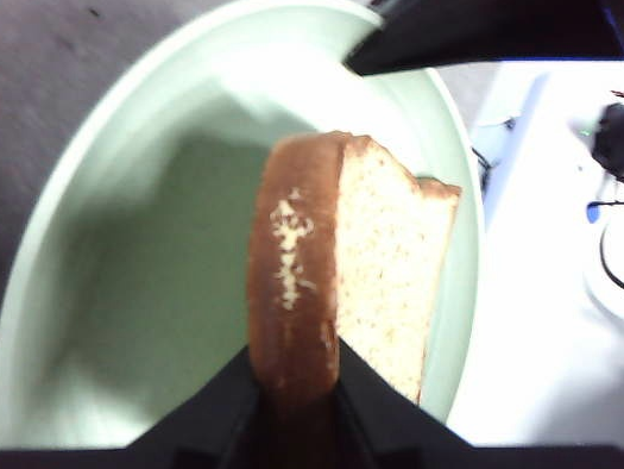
How far are the point at (155, 172) and the point at (417, 443) from each other in inches?
roughly 4.3 in
Give an estimate of the distance between the point at (84, 0) and the point at (308, 45). (Unit: inches)
roughly 7.3 in
distance from camera to the point at (155, 172) in inches?
roughly 6.1 in
How far is the point at (308, 45) from me, looking through this camera in inches?
roughly 6.8 in
Between the point at (271, 283) and the point at (41, 57), how far is it in inches?
roughly 10.1 in
